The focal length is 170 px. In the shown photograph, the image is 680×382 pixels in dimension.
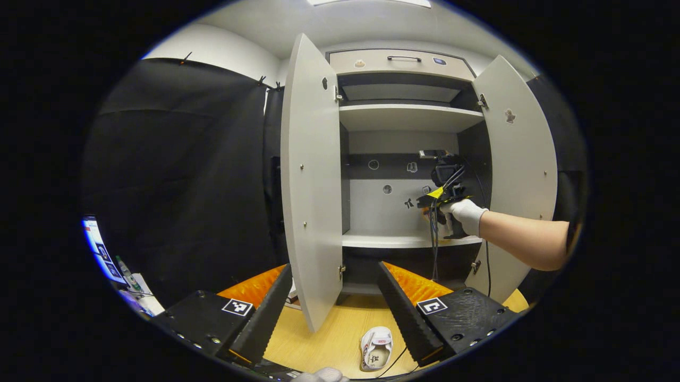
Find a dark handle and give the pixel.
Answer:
[404, 58]

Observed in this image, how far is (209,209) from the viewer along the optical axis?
66.6 cm

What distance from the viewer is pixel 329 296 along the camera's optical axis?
1.188 ft

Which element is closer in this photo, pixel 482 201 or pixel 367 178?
pixel 482 201

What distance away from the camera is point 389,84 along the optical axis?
468 millimetres

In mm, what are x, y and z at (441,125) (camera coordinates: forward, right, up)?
(498, 376, 284)

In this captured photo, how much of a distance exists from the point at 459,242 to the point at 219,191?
1042 mm

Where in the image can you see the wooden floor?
(329, 339)

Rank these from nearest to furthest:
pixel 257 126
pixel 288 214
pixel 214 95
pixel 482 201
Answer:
1. pixel 288 214
2. pixel 482 201
3. pixel 214 95
4. pixel 257 126

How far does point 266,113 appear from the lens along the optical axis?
3.150 ft

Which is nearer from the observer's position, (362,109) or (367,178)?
(362,109)

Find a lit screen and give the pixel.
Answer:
[98,247]

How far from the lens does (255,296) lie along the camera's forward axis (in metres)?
0.086

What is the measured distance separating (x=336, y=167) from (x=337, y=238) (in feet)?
0.687

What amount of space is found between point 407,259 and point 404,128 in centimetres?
61.2

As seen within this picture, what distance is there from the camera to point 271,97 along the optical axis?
95.5cm

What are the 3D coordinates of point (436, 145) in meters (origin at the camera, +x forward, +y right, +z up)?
(0.615, 0.417, 0.235)

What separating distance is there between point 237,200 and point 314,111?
76.8cm

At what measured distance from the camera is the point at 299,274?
234mm

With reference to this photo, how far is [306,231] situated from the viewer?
266 millimetres

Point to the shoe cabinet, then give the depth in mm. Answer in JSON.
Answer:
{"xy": [409, 240], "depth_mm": 460}
